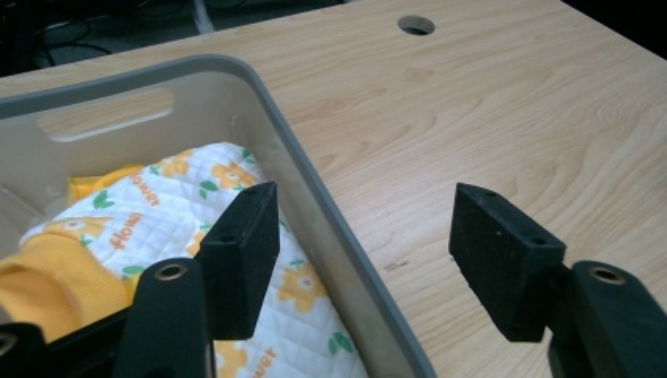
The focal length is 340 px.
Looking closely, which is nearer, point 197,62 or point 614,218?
point 197,62

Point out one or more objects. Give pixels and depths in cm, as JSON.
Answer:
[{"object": "yellow garment", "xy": [55, 268], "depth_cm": 18.1}]

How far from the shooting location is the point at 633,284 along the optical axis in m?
0.061

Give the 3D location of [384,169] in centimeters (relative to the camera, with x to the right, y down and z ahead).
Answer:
(4.6, -1.7, 30.0)

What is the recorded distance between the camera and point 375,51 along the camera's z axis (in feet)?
1.313

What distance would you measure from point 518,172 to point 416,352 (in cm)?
22.6

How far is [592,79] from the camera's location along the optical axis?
39.5 centimetres

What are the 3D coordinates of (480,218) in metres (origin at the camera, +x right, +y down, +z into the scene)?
(0.037, 0.007, 0.085)

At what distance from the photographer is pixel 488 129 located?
0.335m

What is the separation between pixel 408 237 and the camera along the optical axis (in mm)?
263

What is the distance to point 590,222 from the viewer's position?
27.9cm

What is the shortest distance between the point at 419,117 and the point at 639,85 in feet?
0.918

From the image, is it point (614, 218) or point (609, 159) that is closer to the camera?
point (614, 218)

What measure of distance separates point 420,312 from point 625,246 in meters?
0.180

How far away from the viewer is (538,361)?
0.217 meters

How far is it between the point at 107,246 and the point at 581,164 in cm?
38.8

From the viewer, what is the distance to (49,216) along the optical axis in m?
0.247

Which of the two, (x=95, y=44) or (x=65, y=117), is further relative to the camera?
(x=95, y=44)
